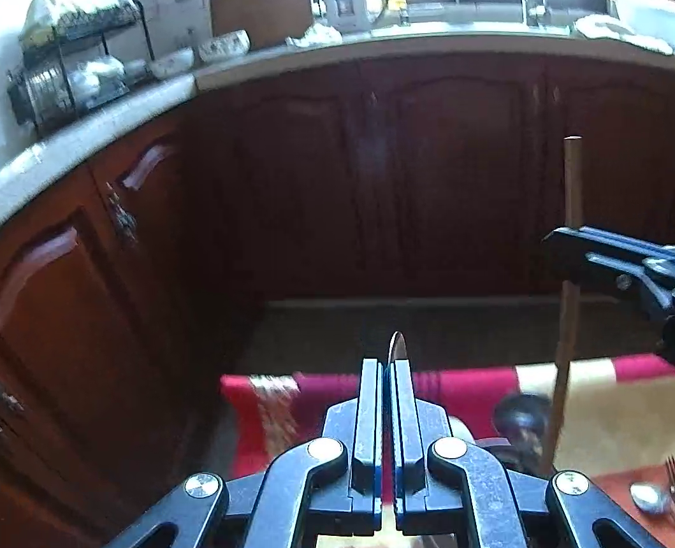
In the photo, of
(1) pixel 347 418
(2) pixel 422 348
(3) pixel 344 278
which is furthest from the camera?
(3) pixel 344 278

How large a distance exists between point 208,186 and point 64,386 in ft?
2.07

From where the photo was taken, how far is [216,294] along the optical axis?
1020mm

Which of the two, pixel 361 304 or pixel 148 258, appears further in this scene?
pixel 361 304

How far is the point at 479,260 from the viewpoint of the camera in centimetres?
101.1

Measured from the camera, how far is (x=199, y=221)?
94.5cm

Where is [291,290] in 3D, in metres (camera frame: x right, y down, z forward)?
(-0.142, 0.050, 1.210)

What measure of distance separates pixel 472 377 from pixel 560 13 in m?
1.32

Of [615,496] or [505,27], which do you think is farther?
[505,27]

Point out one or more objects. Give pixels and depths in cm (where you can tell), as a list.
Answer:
- patterned red-and-cream cloth (610, 392): 27.3 cm
- fork (674, 474): 22.1 cm
- metal spoon (399, 347)

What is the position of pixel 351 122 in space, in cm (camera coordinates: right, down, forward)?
(2.6, -34.4, 85.1)

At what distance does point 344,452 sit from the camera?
0.08m

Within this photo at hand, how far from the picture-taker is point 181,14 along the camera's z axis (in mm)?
1203

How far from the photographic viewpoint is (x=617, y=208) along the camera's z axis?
810mm

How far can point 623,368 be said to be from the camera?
0.28m

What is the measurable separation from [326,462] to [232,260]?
1.08 metres

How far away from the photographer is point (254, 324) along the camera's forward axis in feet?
4.01

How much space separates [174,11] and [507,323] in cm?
164.8
